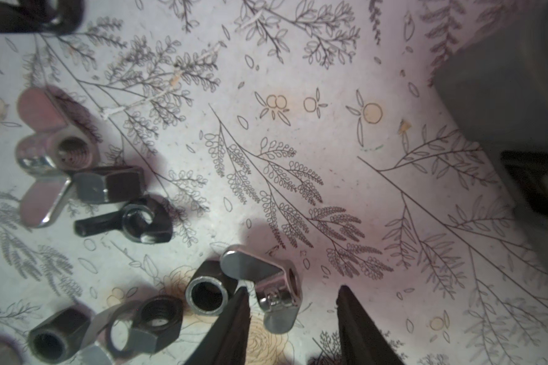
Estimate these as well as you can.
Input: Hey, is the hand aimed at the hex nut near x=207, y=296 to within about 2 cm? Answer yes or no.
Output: no
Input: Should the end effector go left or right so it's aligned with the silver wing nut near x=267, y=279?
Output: left
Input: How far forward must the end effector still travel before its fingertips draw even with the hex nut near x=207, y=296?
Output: 0.2 in
